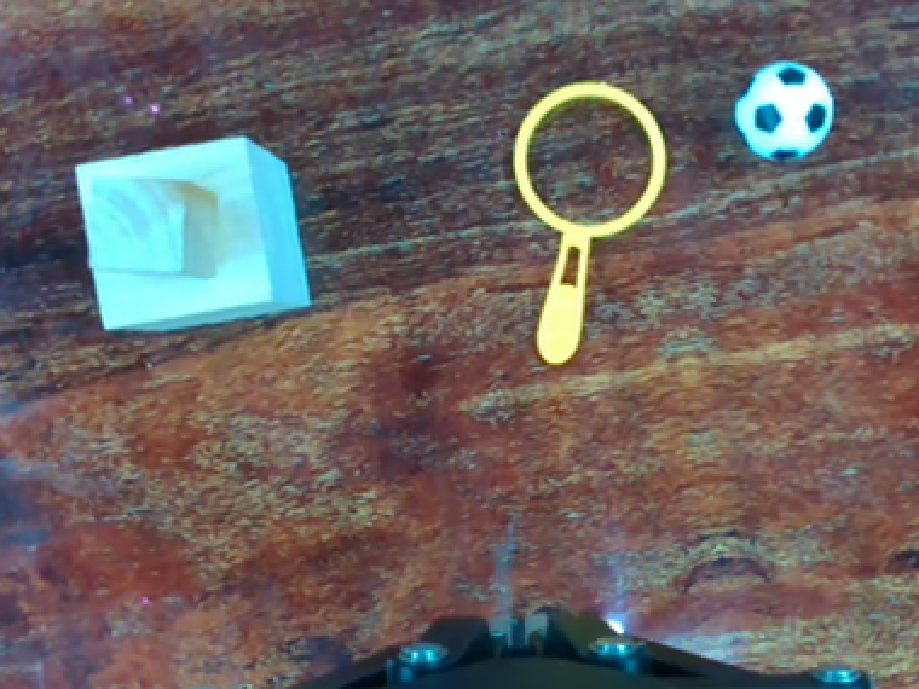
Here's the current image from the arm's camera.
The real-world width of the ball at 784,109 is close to 35 millimeters.
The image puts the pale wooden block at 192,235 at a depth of 348 millimeters.
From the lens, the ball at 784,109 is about 387 millimeters away.
